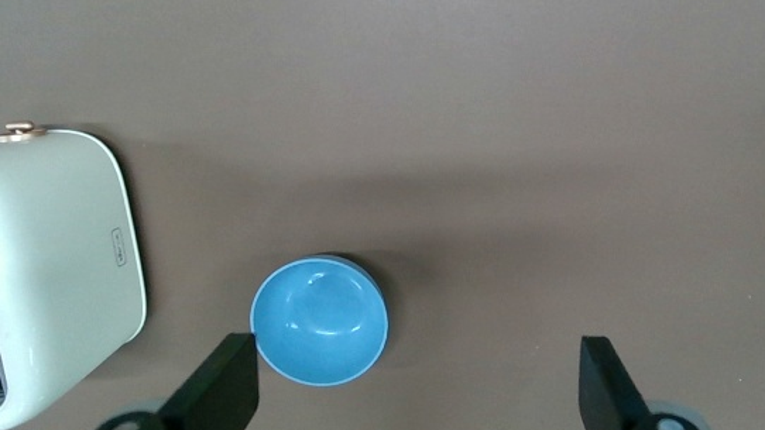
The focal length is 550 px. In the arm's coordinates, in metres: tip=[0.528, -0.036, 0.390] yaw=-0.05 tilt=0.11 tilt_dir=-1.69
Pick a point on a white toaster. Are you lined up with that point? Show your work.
White toaster: pixel (74, 305)
Spot straight below the gripper: (448, 126)
Offset right in the picture ≈ -0.323 m
Offset up in the picture ≈ -0.129 m
Picture right, in the arm's axes = (cos(yaw), sin(yaw)) = (cos(-0.05), sin(-0.05)) = (0.999, -0.050)
Picture up, in the arm's axes = (-sin(yaw), cos(yaw)) = (0.050, 0.999)
Move = offset right × picture right + offset up × picture up = -0.323 × (0.999, -0.050) + (-0.129) × (0.050, 0.999) = (-0.329, -0.113) m
New position = tip + move = (0.528, -0.036) + (-0.329, -0.113) = (0.199, -0.149) m
Length of the move = √((-0.329)² + (-0.113)²) = 0.348 m
Lined up (within 0.02 m)? 0.348 ≥ 0.02, so no
